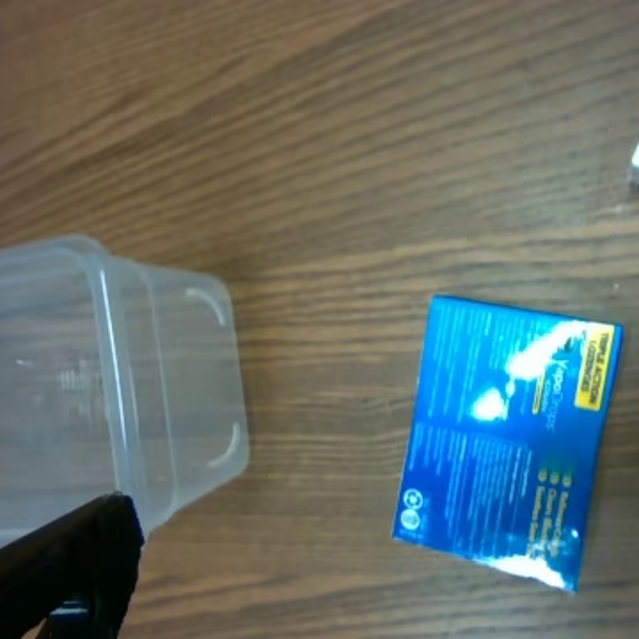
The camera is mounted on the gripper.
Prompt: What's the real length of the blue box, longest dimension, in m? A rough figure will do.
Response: 0.11 m

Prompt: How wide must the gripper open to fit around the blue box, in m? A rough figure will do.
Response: 0.08 m

